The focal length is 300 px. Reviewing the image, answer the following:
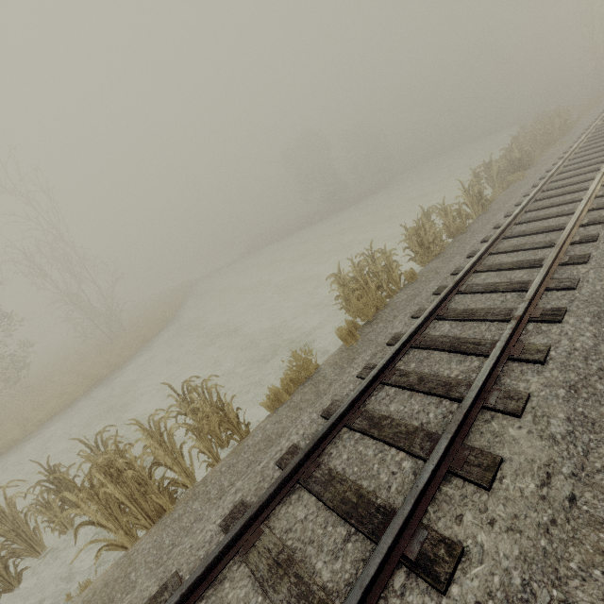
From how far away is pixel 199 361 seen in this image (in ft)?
41.1

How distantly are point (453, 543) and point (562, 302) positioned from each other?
422cm

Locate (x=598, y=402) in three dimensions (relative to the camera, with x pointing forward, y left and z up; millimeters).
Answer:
(3373, -3315, -1123)

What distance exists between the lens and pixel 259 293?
19.4 meters

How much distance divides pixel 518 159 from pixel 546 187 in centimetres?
657

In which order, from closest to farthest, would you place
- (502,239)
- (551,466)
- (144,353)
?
(551,466) → (502,239) → (144,353)

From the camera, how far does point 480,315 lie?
5.41m

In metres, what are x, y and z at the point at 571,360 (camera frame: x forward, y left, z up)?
(3.86, -3.45, -0.75)

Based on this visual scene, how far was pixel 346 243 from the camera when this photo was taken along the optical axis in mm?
22094

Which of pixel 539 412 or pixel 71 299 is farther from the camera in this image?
pixel 71 299

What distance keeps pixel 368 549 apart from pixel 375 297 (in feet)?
19.6

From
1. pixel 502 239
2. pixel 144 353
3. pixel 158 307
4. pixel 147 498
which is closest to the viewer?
pixel 147 498

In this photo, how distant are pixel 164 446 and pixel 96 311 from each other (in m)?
21.7

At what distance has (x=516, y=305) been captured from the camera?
17.5ft

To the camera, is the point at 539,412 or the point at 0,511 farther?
the point at 0,511

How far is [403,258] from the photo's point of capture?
13.4m

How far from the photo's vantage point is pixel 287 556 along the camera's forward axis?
314cm

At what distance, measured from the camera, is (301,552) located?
125 inches

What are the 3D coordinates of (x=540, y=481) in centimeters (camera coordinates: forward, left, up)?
(285, -225, -170)

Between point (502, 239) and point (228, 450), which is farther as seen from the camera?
point (502, 239)

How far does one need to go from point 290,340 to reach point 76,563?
7.20 metres
